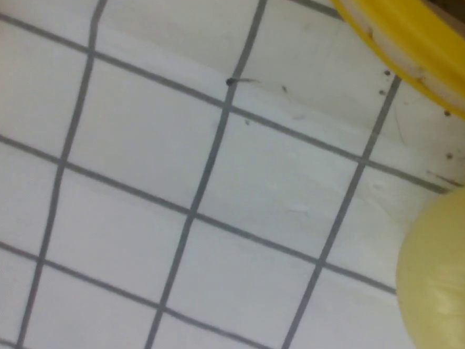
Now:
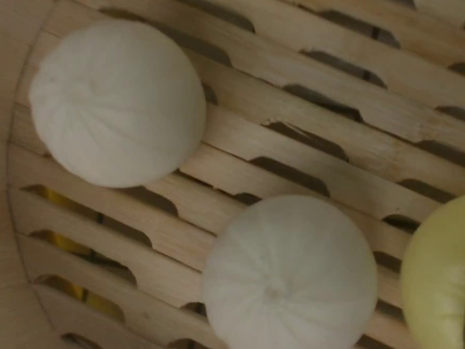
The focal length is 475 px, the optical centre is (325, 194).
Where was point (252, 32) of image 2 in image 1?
out of view
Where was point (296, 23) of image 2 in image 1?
out of view
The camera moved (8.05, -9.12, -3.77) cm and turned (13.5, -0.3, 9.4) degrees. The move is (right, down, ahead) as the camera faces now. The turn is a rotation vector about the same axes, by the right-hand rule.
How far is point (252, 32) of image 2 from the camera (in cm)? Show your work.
Match in image 1: out of view, so can't triangulate
Depth by eye ≈ 17.2 cm
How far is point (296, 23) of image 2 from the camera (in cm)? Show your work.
Match in image 1: out of view, so can't triangulate
Depth by eye ≈ 17.0 cm
